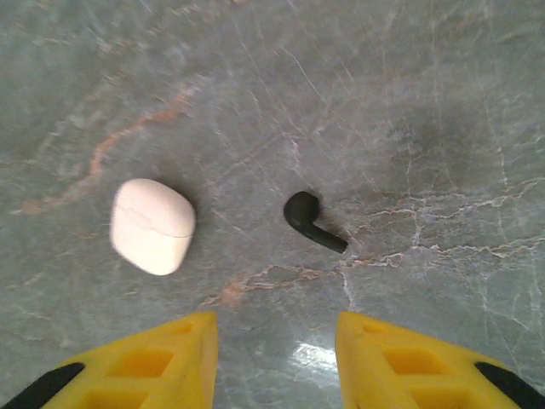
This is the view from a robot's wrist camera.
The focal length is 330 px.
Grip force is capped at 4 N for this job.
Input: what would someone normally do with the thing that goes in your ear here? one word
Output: Listening
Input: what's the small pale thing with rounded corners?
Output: an earbud case
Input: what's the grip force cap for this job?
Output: The grip force is capped at 4 N.
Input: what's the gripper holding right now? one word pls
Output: Nothing
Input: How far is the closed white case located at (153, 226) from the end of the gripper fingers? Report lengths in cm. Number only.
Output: 9.5
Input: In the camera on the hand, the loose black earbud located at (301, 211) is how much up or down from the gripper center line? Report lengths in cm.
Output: 0.7 up
